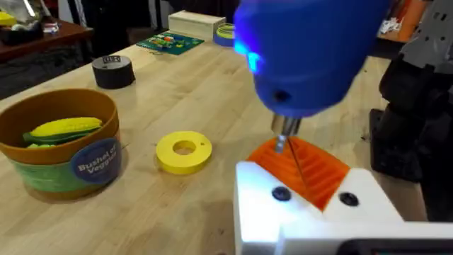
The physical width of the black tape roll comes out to 3 in.
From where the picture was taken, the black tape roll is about 23 in away.
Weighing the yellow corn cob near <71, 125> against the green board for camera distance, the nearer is the yellow corn cob.
